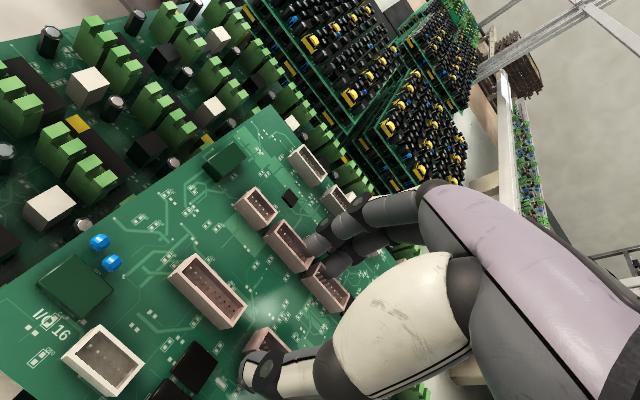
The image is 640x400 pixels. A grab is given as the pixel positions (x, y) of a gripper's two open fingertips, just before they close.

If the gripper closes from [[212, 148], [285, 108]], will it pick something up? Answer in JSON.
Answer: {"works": false, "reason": "finger_hits_object"}

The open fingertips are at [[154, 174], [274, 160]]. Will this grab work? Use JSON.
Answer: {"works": true}

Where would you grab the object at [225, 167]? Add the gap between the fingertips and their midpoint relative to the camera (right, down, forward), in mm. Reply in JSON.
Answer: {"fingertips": [[189, 196], [249, 138]], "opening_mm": 50, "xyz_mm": [-44, -16, 159]}

